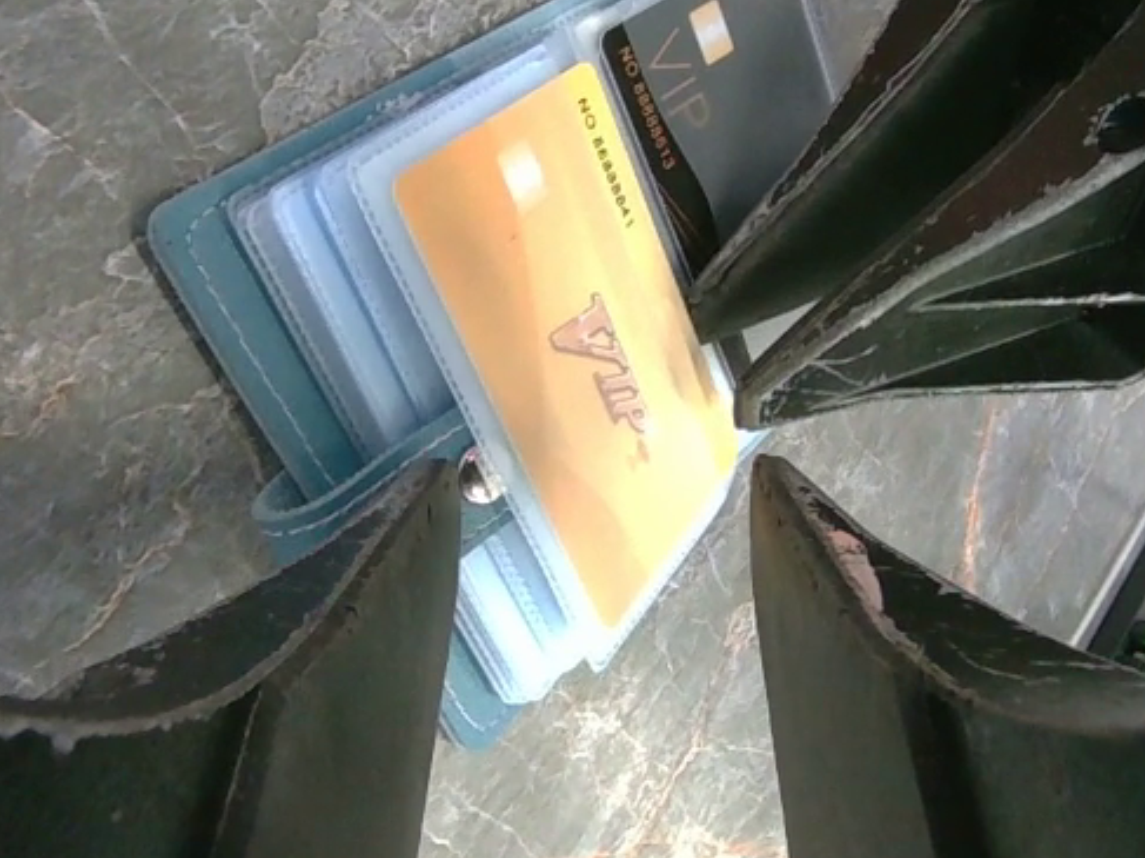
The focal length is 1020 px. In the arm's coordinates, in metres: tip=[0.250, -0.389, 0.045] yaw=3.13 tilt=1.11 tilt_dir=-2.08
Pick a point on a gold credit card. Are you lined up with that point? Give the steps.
Gold credit card: pixel (525, 200)
Going straight down, the gripper lands at: (531, 475)
Offset right in the image ≈ -0.002 m
Offset up in the image ≈ 0.044 m
Image right, in the arm's axes = (cos(yaw), sin(yaw)) = (cos(3.13), sin(3.13)) = (-1.000, 0.012)
Image up, in the arm's axes = (-sin(yaw), cos(yaw)) = (-0.012, -1.000)
Move = offset right · image right + offset up · image up = -0.002 · (-1.000, 0.012) + 0.044 · (-0.012, -1.000) = (0.001, -0.044) m
Target = tip + move = (0.250, -0.389) + (0.001, -0.044) = (0.251, -0.433) m
Length of the move = √(0.001² + (-0.044)²) = 0.044 m
Lined up (within 0.02 m)? 0.044 ≥ 0.02, so no
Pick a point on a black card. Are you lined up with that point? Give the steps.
Black card: pixel (711, 59)
Going straight down, the gripper lands at: (531, 475)
Offset right in the image ≈ 0.052 m
Offset up in the image ≈ 0.080 m
Image right, in the arm's axes = (cos(yaw), sin(yaw)) = (cos(3.13), sin(3.13)) = (-1.000, 0.012)
Image up, in the arm's axes = (-sin(yaw), cos(yaw)) = (-0.012, -1.000)
Move = offset right · image right + offset up · image up = 0.052 · (-1.000, 0.012) + 0.080 · (-0.012, -1.000) = (-0.053, -0.079) m
Target = tip + move = (0.250, -0.389) + (-0.053, -0.079) = (0.197, -0.468) m
Length of the move = √((-0.053)² + (-0.079)²) = 0.095 m
Lined up (within 0.02 m)? 0.095 ≥ 0.02, so no
